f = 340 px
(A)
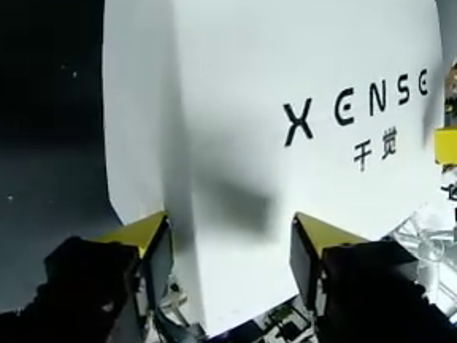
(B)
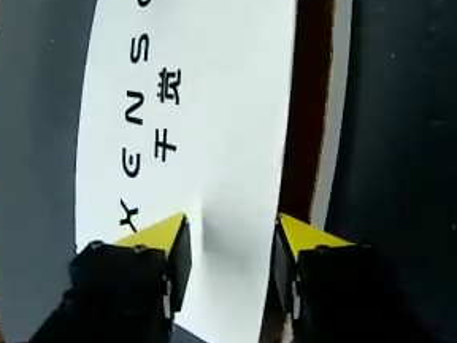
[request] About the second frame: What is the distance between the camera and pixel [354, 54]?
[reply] 13.0 cm.
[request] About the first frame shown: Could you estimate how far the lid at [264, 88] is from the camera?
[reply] It's 10.8 cm away.
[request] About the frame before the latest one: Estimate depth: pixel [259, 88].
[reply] About 10.7 cm from the camera.
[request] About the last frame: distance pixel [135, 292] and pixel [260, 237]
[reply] 4.9 cm
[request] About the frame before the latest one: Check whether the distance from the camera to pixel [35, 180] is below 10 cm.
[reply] no
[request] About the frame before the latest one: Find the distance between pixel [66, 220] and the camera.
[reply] It's 16.8 cm away.
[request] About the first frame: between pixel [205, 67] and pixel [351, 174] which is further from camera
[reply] Pixel [351, 174], it's more distant.
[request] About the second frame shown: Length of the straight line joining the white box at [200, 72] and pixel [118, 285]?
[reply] Approximately 7.5 cm.
